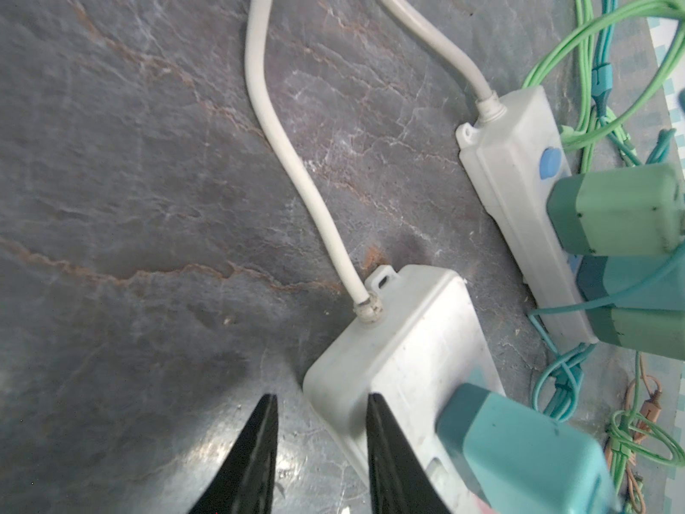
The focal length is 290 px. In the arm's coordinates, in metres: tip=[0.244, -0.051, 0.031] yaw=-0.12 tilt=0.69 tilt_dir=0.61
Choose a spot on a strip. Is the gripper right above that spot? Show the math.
Strip: at (391, 364)
Where the gripper would land: (283, 382)
Gap right in the picture ≈ 0.028 m
Gap up in the picture ≈ 0.011 m
Picture right, in the arm's axes = (cos(yaw), sin(yaw)) = (cos(-0.12), sin(-0.12)) = (0.993, -0.120)
Picture up, in the arm's axes = (-sin(yaw), cos(yaw)) = (0.120, 0.993)
Move = gap right · picture right + gap up · picture up = 0.028 · (0.993, -0.120) + 0.011 · (0.120, 0.993) = (0.029, 0.008) m
New position = tip + move = (0.244, -0.051) + (0.029, 0.008) = (0.273, -0.043) m
Distance to move = √(0.029² + 0.008²) = 0.030 m
Lined up (within 0.02 m)? 0.030 ≥ 0.02, so no
